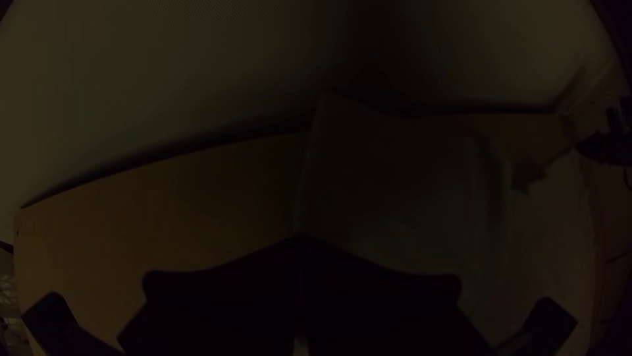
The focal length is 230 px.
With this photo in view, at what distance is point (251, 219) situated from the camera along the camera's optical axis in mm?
122

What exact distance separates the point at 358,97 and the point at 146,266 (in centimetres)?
17.5

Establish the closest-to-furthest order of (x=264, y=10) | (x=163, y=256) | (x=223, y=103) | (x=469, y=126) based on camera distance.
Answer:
(x=264, y=10)
(x=163, y=256)
(x=223, y=103)
(x=469, y=126)

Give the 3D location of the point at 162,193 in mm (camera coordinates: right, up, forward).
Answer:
(-87, -8, 124)

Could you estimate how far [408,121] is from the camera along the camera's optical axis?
0.458 ft

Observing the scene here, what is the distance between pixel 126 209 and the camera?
11.8cm

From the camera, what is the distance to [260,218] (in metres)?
0.12

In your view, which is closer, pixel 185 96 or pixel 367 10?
pixel 367 10

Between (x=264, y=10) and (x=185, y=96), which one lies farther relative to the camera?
(x=185, y=96)

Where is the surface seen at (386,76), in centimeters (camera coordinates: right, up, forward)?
(6.2, 7.6, 14.6)

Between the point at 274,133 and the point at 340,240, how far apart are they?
0.280 ft

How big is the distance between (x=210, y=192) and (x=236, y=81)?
2.67 inches

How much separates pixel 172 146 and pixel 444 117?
22.2cm

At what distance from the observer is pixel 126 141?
129 millimetres

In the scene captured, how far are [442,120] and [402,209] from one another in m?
0.10

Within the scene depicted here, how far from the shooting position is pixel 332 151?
0.410ft

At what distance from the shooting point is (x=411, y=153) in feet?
0.43

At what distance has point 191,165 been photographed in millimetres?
132

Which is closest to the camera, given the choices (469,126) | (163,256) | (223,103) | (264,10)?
(264,10)

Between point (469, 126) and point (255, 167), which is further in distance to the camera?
point (469, 126)

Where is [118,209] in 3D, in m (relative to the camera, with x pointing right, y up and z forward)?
(-0.125, -0.020, 0.117)

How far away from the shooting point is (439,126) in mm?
148

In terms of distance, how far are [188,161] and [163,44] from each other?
7.5cm
